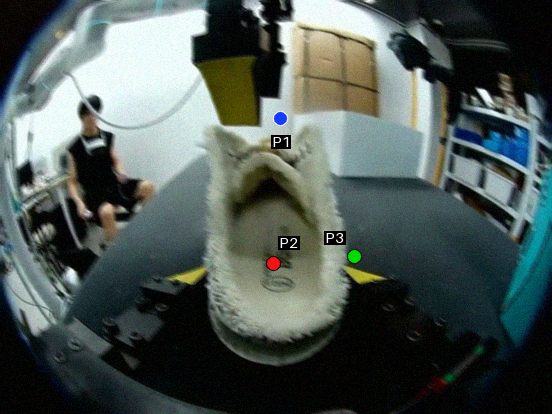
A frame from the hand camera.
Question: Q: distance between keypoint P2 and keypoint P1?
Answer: 151.1cm

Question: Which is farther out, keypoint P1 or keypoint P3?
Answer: keypoint P1

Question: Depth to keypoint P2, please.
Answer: 11.0cm

